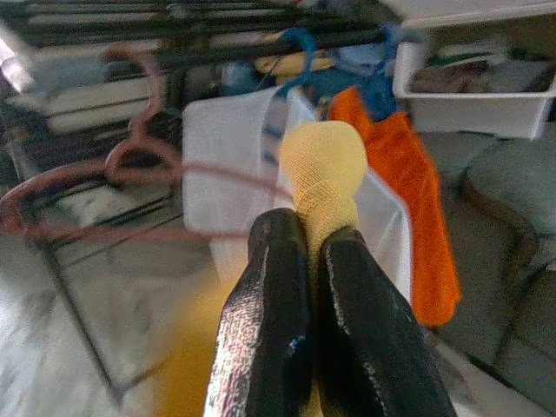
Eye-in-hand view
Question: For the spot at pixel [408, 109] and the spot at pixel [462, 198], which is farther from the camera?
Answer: the spot at pixel [408, 109]

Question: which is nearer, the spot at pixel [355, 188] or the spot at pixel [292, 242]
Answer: the spot at pixel [292, 242]

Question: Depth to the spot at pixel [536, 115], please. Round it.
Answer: 0.81 metres

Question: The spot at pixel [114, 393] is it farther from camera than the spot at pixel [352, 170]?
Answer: yes

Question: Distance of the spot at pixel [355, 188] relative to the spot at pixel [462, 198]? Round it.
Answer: 0.85 metres

